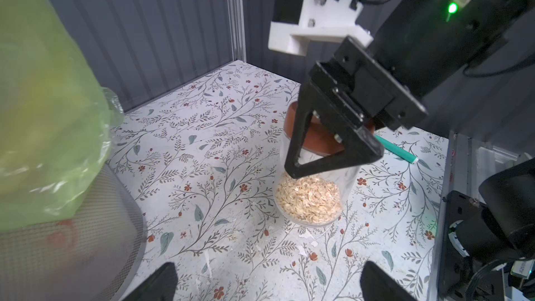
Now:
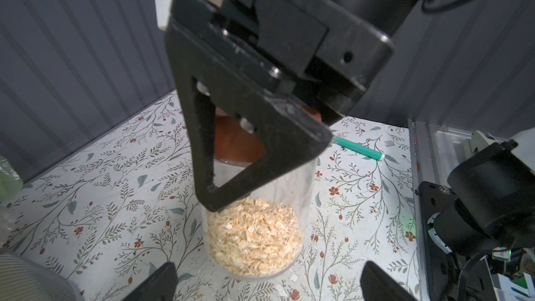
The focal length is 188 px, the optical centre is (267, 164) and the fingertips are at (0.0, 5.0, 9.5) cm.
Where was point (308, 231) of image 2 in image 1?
[343, 205]
